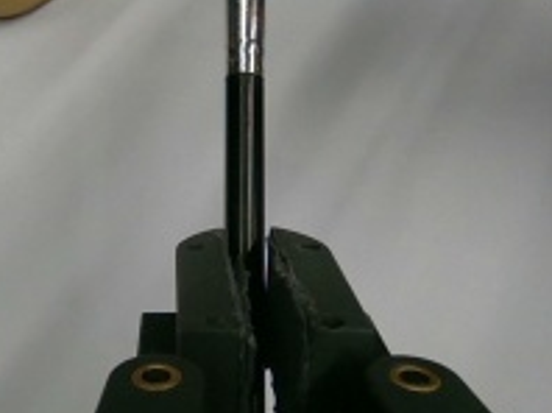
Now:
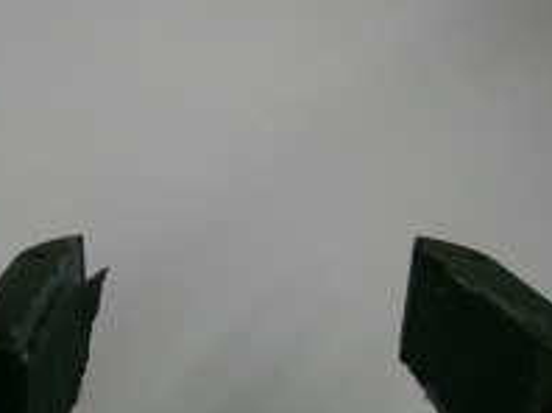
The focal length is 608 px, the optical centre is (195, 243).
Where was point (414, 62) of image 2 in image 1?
hidden
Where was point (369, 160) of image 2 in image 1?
out of view
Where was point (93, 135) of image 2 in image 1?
out of view
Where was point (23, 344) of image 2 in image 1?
on the gripper
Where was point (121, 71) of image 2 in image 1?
out of view
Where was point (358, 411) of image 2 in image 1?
out of view
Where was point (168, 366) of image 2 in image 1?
out of view
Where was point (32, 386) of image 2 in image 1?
on the gripper
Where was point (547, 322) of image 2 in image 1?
on the gripper
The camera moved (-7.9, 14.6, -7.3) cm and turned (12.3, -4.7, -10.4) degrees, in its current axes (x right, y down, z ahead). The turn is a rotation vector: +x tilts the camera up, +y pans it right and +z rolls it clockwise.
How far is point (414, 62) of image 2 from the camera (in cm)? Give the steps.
Same point in image 1: hidden, so can't triangulate
Estimated depth ≈ 28.5 cm
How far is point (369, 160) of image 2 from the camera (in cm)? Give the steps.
Same point in image 1: out of view, so can't triangulate
Estimated depth ≈ 24.6 cm
